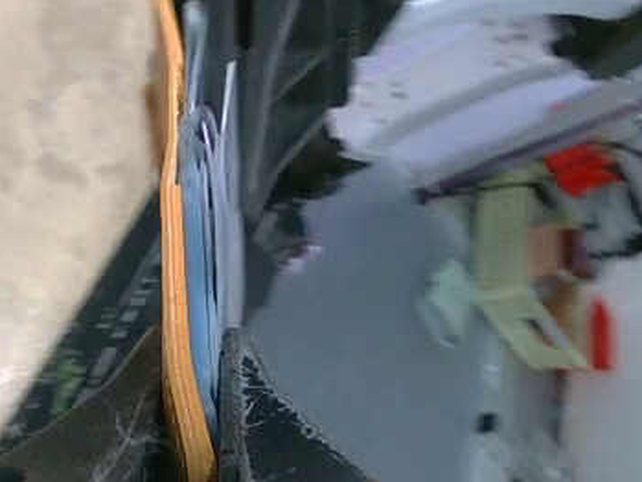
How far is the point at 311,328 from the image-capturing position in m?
0.763

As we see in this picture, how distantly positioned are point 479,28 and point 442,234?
530 millimetres

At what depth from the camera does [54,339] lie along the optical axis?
1.724 ft

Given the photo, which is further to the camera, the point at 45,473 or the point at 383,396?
the point at 383,396

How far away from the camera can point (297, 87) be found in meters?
0.257

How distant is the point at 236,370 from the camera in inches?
4.49

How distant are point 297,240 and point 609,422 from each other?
2.677 metres

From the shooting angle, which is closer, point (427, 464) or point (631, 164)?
point (427, 464)

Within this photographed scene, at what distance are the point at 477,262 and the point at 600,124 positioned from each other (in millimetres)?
279

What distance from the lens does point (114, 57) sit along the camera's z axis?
66.5cm

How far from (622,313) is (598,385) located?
0.373 meters

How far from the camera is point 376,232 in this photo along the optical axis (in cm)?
92.6

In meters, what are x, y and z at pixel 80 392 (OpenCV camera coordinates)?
(-0.183, 0.115, 0.530)

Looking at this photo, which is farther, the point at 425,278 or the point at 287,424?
the point at 425,278

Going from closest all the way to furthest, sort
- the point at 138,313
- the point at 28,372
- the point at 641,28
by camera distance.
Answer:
the point at 641,28 → the point at 28,372 → the point at 138,313

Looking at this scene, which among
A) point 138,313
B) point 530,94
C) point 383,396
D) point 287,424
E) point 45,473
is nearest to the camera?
point 45,473

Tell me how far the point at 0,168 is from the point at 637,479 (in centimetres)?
286.8

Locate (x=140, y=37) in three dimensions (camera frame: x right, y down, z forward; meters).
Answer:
(-0.182, -0.205, 0.702)

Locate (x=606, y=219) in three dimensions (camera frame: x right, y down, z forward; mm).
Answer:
(597, -46, 1579)

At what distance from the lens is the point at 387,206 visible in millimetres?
968

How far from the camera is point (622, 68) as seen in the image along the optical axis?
1.708 feet

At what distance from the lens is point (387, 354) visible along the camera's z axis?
859 mm

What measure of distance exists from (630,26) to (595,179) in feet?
2.677
